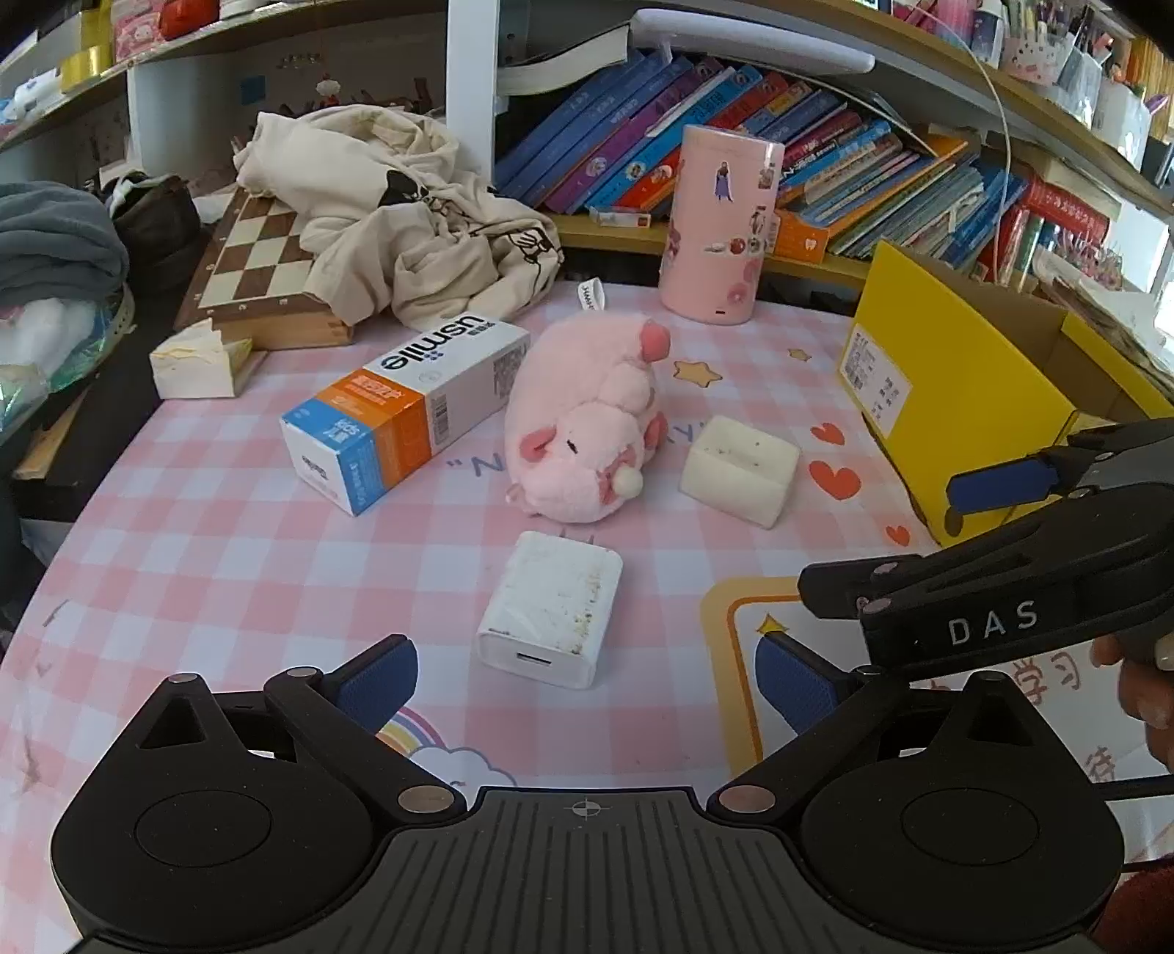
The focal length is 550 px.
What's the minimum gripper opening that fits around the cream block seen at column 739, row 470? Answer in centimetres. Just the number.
5.3
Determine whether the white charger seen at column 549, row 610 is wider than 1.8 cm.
Yep
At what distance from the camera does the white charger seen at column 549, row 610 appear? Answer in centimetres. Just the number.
19.2
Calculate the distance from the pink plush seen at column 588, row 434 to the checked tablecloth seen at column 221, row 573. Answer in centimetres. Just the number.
18.6
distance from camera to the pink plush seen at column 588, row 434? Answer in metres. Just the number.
0.231
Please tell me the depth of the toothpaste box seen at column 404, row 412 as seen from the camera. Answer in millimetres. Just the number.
251
